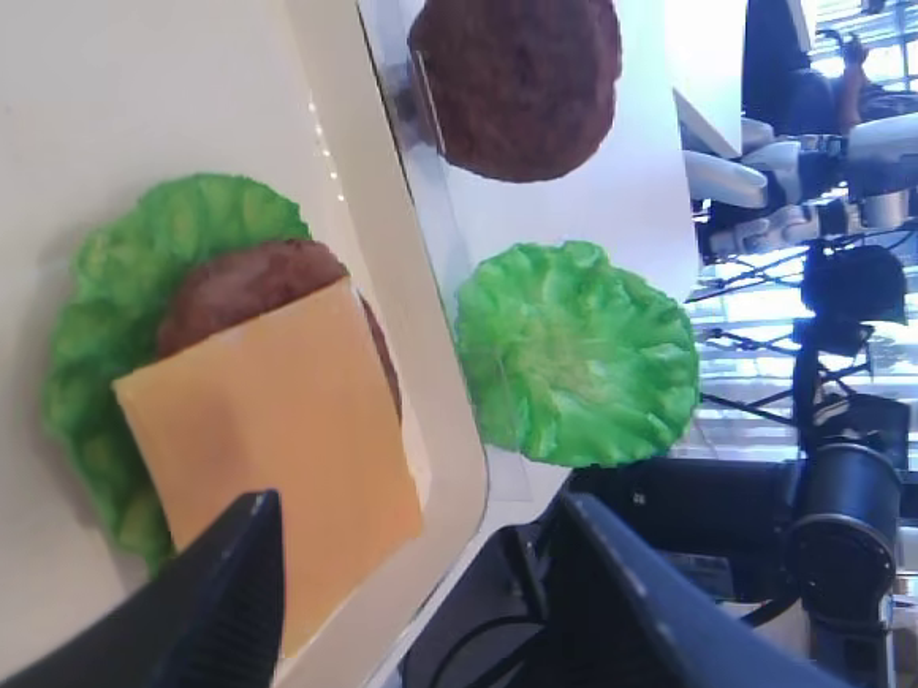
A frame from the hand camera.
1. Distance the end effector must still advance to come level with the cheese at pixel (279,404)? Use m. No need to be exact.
~0.09 meters
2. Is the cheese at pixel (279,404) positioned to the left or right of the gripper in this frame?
left
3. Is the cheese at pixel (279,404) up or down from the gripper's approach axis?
down
